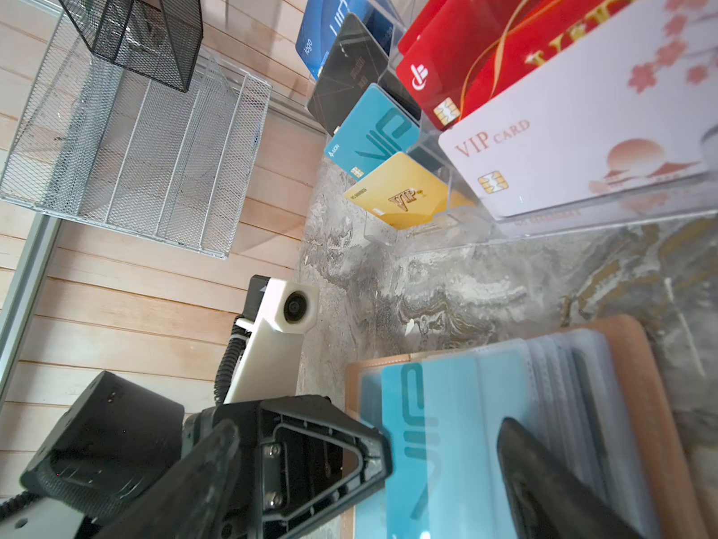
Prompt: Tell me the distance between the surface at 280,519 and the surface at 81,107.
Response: That's roughly 0.691 metres.

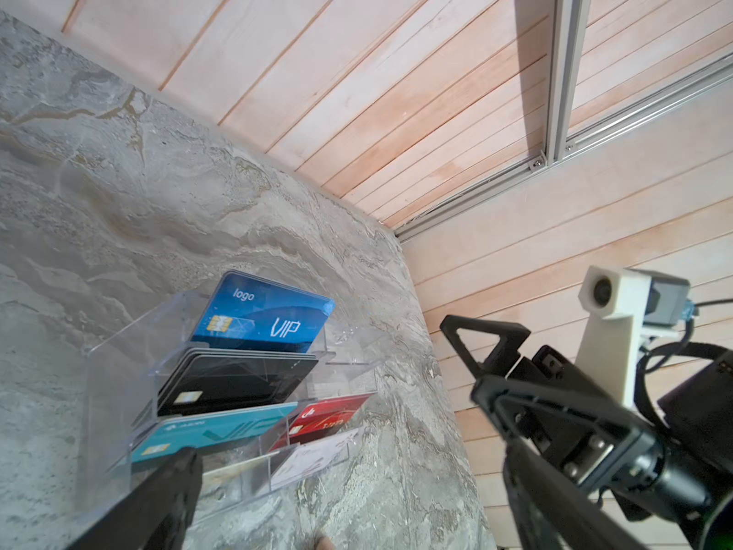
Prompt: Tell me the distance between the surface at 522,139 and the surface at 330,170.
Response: That's roughly 0.415 metres.

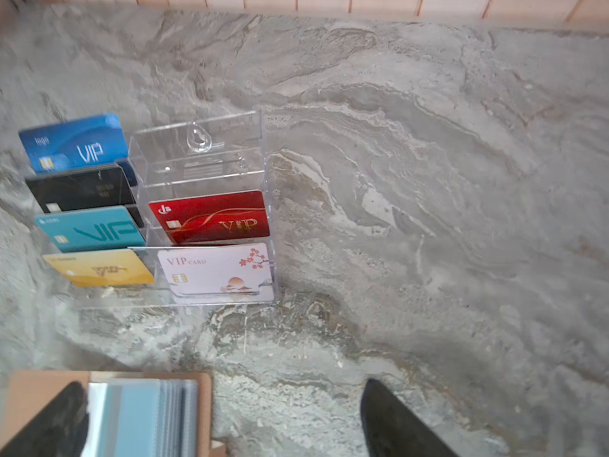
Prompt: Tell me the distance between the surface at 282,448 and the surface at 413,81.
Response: That's roughly 0.326 metres.

